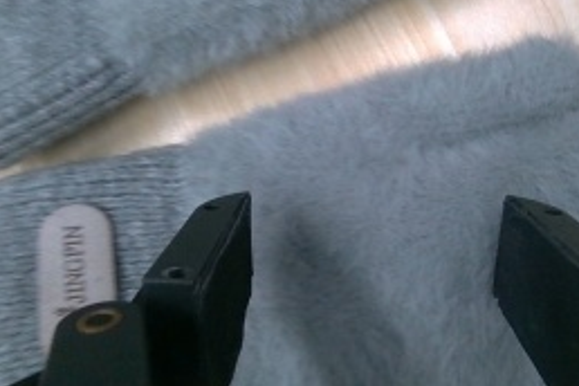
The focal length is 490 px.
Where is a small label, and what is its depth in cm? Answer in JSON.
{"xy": [70, 265], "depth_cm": 11.3}
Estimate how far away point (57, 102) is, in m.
0.132
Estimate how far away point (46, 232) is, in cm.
11.5
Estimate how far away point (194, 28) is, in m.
0.127
